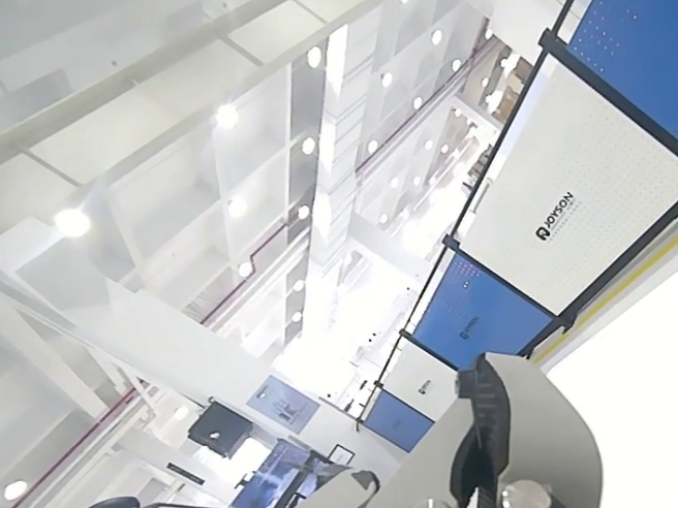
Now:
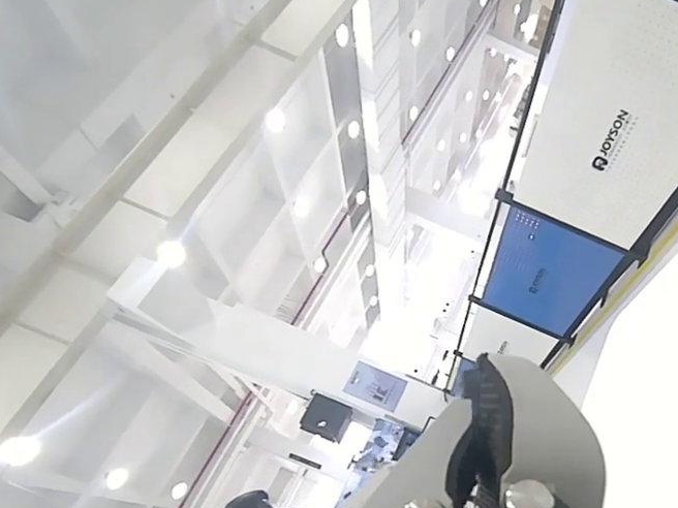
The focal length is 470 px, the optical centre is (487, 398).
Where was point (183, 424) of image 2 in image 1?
[39, 413]
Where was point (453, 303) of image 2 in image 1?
[380, 334]
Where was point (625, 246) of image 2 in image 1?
[554, 311]
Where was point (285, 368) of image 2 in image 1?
[184, 368]
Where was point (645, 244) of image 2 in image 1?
[571, 313]
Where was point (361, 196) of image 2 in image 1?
[303, 211]
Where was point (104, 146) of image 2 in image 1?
[18, 91]
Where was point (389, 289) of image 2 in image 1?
[315, 308]
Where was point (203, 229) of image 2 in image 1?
[117, 205]
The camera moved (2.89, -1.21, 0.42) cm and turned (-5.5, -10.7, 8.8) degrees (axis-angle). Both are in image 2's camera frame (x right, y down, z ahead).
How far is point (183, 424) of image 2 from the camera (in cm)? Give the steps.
In image 1: (39, 413)
Lens distortion: too large to triangulate
Depth ≈ 720.9 cm
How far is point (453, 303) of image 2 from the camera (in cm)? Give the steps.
In image 1: (380, 334)
Lens distortion: small
Without the rotation = (380, 334) rotated by (5.5, 10.7, -8.8) degrees = (456, 300)
Parallax in x = 456 - 453 = 3 px, too small to triangulate
Depth ≈ 785.5 cm
